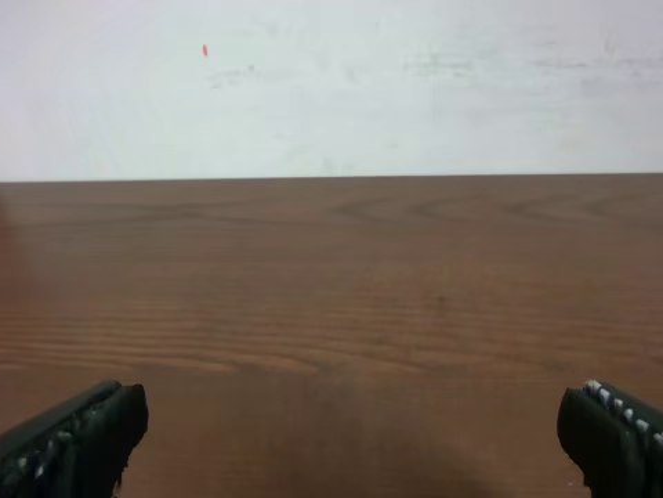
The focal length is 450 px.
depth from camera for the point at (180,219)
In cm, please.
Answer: 54.9 centimeters
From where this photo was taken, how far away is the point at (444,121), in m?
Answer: 0.576 meters
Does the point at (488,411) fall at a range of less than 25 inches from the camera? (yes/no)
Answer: Yes
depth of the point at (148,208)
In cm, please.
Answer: 58.0 centimeters
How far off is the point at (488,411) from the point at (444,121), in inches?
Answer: 15.7 inches
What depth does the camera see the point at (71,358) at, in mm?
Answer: 360 millimeters
